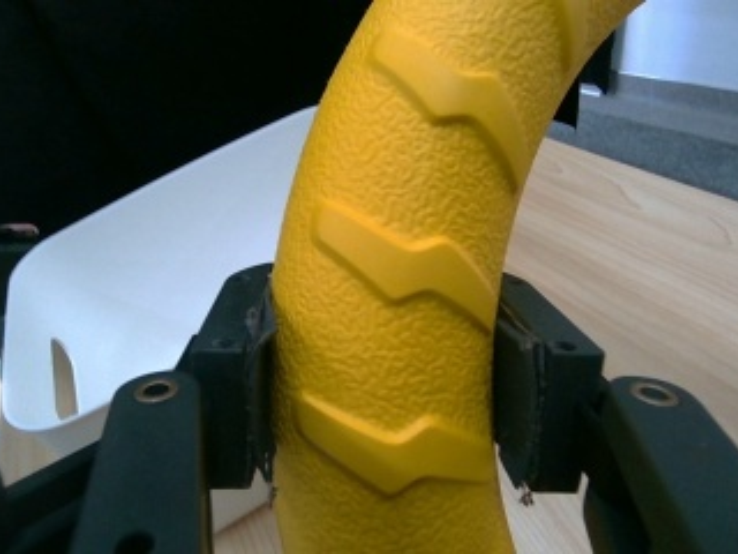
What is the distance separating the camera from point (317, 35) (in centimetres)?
142.0

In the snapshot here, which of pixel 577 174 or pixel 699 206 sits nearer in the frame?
pixel 699 206

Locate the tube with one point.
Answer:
(397, 347)

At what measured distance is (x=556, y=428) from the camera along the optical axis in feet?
0.246

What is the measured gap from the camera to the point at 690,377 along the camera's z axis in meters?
0.309

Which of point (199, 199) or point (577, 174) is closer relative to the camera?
point (199, 199)

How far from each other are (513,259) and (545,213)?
6.4 cm

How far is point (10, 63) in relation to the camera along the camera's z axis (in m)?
1.023

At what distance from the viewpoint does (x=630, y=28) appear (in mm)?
1638

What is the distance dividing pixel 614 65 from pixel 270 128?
5.755 ft

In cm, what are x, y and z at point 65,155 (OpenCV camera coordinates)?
(-74.2, -29.7, 116.5)

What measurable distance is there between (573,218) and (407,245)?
0.405 metres

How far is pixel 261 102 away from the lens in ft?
4.657

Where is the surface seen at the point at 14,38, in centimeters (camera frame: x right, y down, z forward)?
(-76.1, -51.4, 101.2)

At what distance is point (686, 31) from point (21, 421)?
184.1 cm

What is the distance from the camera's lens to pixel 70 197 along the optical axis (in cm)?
121.1

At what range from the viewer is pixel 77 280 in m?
0.343

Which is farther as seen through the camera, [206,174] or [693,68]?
[693,68]
